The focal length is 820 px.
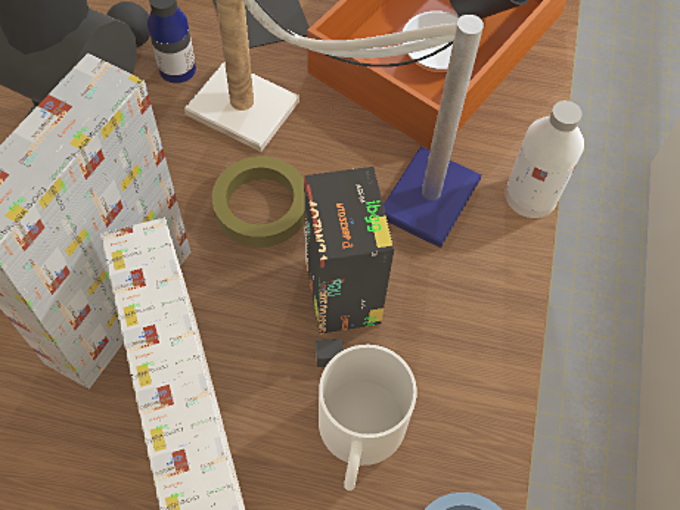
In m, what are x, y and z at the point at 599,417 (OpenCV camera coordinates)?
(0.468, 0.293, 1.463)

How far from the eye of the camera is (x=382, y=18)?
42.90 inches

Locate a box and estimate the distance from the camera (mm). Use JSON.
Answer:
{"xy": [347, 248], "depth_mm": 735}

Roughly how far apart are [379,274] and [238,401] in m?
0.201

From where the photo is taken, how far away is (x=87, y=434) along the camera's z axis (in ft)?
2.676

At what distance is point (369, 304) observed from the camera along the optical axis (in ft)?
2.721

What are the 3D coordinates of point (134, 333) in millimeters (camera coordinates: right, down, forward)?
(-162, 63, 657)

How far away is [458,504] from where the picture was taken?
2.519 ft

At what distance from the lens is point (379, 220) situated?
2.460ft

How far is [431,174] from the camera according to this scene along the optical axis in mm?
898

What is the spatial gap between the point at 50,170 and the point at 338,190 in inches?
10.13

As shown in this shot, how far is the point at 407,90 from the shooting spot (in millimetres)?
940

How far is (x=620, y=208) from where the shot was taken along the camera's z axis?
5.510 ft

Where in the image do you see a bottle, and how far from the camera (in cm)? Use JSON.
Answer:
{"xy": [546, 161], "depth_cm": 85.6}
